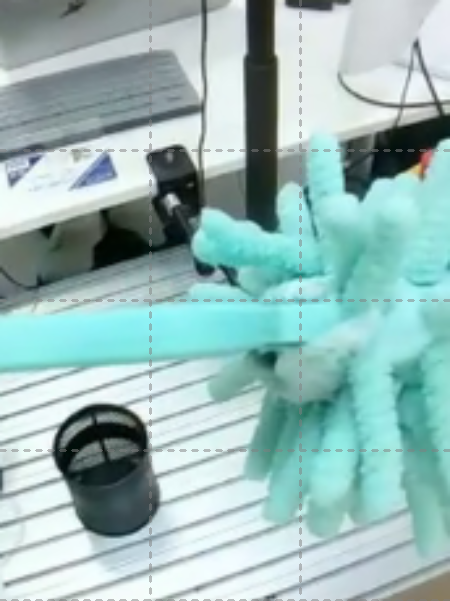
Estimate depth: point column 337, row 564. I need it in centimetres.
65.4
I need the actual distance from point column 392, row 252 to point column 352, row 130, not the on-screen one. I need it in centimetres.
78.4
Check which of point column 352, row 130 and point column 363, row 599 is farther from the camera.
point column 352, row 130
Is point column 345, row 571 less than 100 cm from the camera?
yes
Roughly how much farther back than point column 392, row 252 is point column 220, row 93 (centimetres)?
77.6
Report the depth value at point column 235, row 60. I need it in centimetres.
96.4
